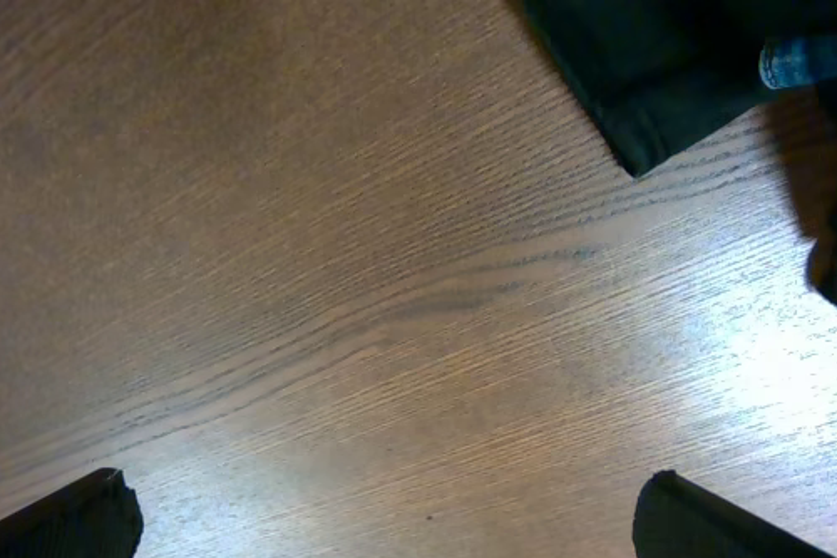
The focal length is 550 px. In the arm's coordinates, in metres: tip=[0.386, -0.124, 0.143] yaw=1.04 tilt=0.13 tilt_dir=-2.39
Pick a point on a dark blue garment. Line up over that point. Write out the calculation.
Dark blue garment: pixel (801, 61)
Going straight down, the gripper lands at: (430, 247)
Offset right in the image ≈ 0.103 m
Offset up in the image ≈ 0.073 m
Image right, in the arm's axes = (cos(yaw), sin(yaw)) = (cos(1.04), sin(1.04)) = (0.506, 0.862)
Image up, in the arm's axes = (-sin(yaw), cos(yaw)) = (-0.862, 0.506)
Move = offset right × image right + offset up × image up = 0.103 × (0.506, 0.862) + 0.073 × (-0.862, 0.506) = (-0.011, 0.126) m
Target = tip + move = (0.386, -0.124) + (-0.011, 0.126) = (0.375, 0.002) m
Distance to move = √((-0.011)² + 0.126²) = 0.126 m
Lined up before moving (within 0.02 m)? 0.126 ≥ 0.02, so no
